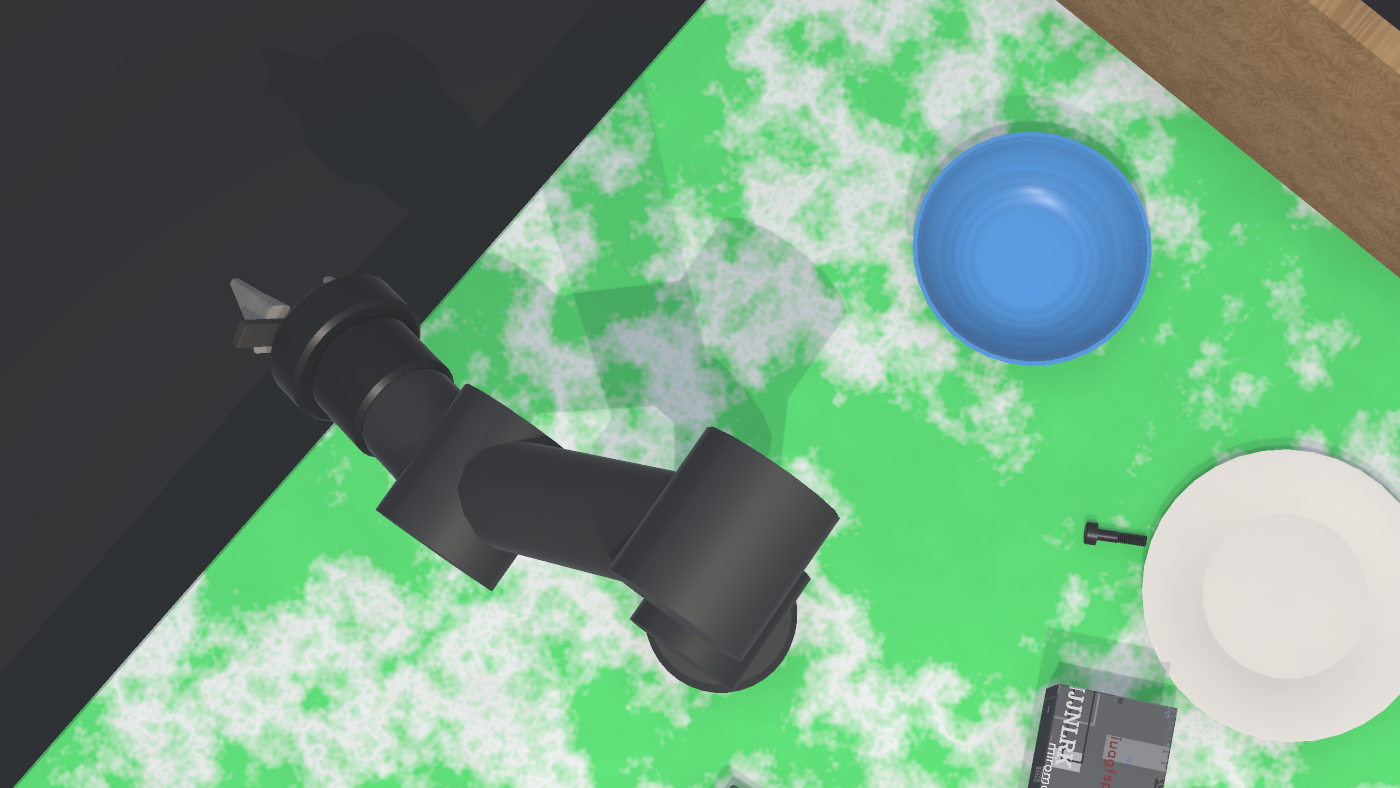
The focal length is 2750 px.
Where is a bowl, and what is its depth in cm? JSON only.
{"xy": [1032, 248], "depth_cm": 186.7}
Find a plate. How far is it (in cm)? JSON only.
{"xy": [1279, 595], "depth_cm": 183.1}
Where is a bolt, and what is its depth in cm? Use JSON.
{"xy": [1110, 536], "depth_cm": 183.0}
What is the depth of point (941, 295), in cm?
184.3
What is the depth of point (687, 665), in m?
1.80
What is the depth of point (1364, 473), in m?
1.83
